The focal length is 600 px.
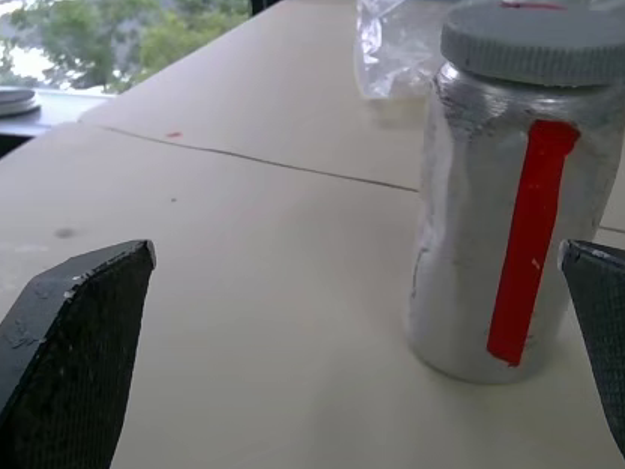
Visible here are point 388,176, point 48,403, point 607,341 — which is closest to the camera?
point 48,403

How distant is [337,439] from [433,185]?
73mm

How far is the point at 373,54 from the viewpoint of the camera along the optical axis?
0.38m

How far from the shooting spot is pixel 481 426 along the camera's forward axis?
0.17 m

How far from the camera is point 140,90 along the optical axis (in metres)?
0.39

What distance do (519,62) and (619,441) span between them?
8.4cm

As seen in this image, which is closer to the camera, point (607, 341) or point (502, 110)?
point (607, 341)

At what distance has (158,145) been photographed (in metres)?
0.32

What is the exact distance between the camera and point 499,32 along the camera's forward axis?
5.55 inches

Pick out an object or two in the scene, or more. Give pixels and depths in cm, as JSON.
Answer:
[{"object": "jar", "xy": [507, 208], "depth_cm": 15.0}]

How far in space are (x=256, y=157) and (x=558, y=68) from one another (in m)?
0.19

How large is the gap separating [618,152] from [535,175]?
0.02m

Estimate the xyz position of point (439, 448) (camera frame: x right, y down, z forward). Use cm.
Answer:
(3.4, 5.7, 15.9)

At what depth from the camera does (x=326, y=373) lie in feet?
0.60

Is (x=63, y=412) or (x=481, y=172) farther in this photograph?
(x=481, y=172)

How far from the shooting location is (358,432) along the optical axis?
6.45 inches

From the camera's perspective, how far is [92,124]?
33.7 cm

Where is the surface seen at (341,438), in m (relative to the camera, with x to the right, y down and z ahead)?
(0.008, 0.055, 0.162)
